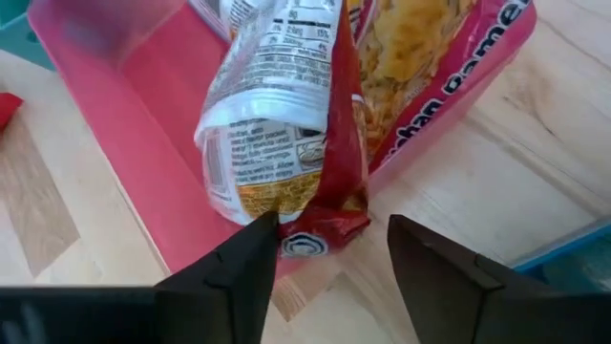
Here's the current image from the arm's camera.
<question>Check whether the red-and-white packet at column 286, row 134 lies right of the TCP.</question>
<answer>No</answer>
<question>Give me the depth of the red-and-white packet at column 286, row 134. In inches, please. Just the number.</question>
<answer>3.8</answer>
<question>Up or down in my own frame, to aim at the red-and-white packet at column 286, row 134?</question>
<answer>up</answer>
